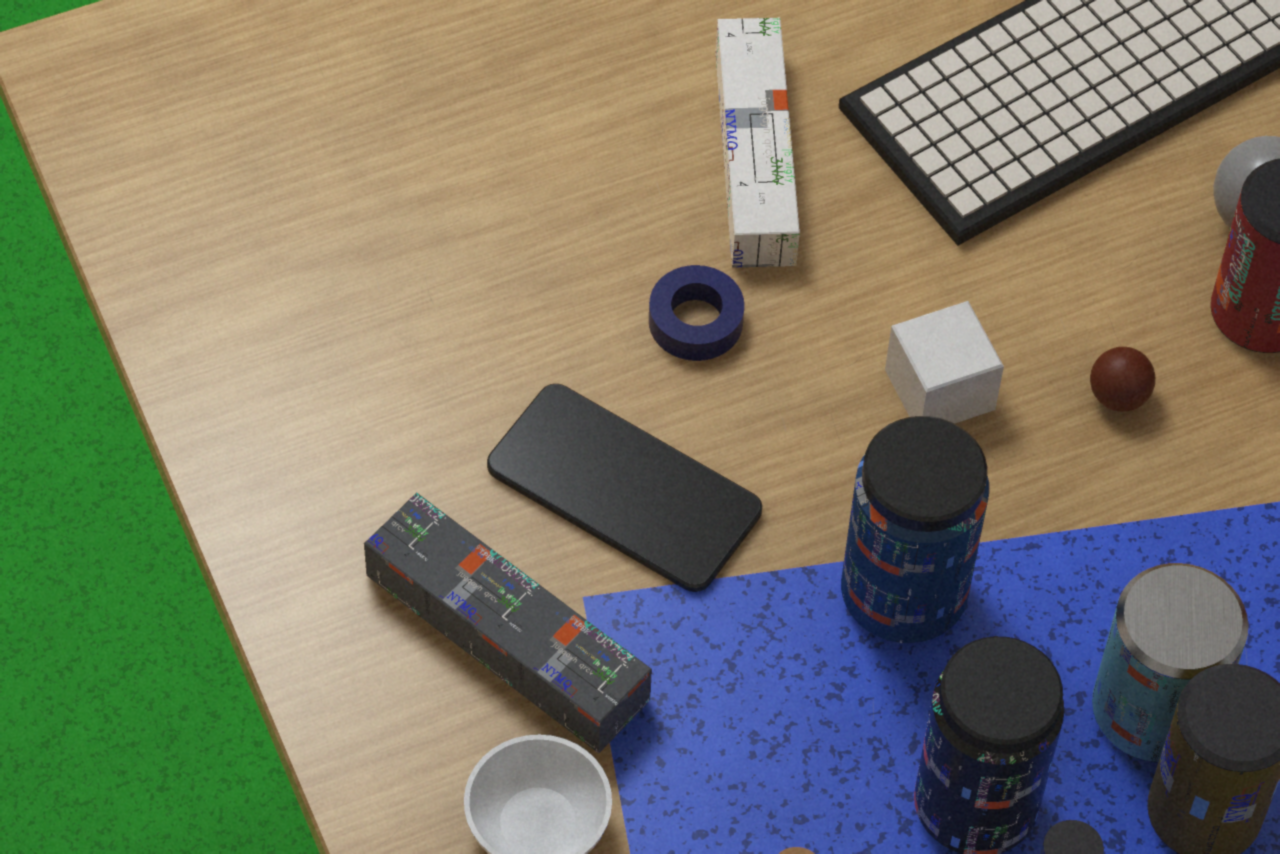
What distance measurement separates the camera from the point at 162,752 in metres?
3.038

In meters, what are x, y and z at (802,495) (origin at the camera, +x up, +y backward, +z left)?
(-0.041, -2.142, -0.098)

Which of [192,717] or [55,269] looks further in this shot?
[55,269]

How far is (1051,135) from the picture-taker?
2.270m

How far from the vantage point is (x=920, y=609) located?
2.048m

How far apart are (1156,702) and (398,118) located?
642 millimetres

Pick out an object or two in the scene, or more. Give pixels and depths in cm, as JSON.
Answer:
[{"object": "phone", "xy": [625, 487], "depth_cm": 213.2}, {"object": "jar", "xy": [914, 529], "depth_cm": 197.8}]

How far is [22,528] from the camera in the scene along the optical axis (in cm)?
315.3

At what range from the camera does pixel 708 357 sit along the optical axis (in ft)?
7.186

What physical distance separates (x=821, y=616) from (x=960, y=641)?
83 mm

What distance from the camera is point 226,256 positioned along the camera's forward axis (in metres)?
2.225

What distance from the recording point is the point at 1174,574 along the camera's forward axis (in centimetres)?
199.0

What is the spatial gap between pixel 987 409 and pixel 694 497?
0.631 ft

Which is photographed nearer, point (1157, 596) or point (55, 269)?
point (1157, 596)

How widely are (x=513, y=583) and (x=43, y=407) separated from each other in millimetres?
1258

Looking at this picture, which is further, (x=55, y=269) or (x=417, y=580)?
(x=55, y=269)

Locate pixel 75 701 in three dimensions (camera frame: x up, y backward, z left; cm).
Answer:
(-23.7, -306.2, 48.7)

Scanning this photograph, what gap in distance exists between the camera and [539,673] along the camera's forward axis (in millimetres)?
2027
